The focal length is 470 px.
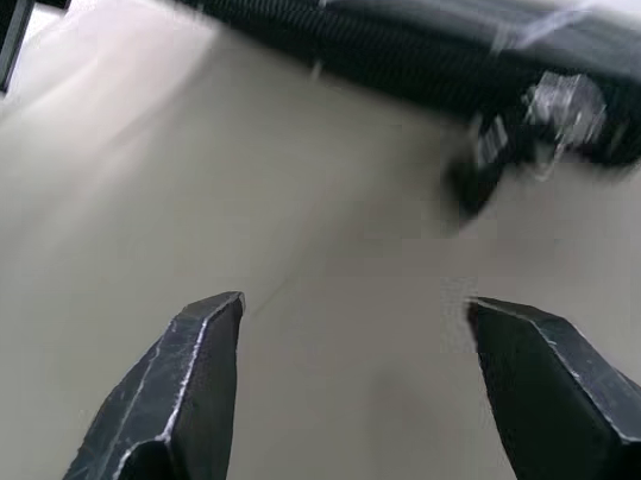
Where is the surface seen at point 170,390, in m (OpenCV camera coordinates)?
(-0.020, 0.020, 0.061)

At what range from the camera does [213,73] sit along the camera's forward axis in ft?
0.784

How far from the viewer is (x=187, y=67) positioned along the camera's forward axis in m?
0.250

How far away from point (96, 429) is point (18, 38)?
20.4 cm

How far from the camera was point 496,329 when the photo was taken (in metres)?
0.088

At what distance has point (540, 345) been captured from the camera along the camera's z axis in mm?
72

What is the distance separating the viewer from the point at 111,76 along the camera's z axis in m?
0.271

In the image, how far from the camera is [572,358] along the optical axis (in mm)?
67

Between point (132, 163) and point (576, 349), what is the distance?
0.210 m

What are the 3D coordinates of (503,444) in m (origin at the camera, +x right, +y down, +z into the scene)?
(0.033, 0.037, 0.083)

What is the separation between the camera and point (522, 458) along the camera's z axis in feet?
0.247

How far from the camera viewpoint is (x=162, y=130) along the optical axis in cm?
23.2

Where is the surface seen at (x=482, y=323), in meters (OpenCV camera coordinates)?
(0.032, 0.017, 0.094)

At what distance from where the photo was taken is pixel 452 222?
0.455 feet
